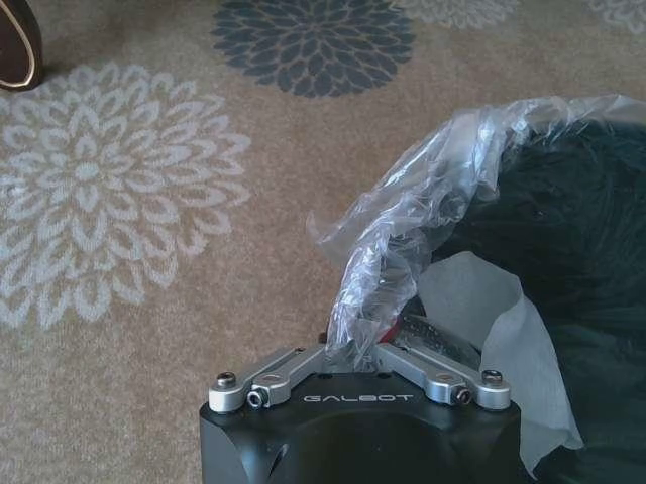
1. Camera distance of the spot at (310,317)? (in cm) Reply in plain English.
The spot at (310,317) has a depth from the camera of 47.4 centimetres.
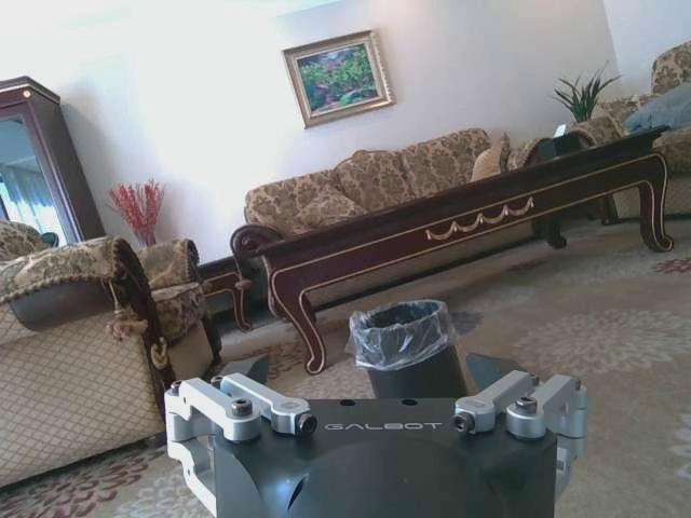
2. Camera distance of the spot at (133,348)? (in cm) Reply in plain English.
The spot at (133,348) has a depth from the camera of 128.8 centimetres.
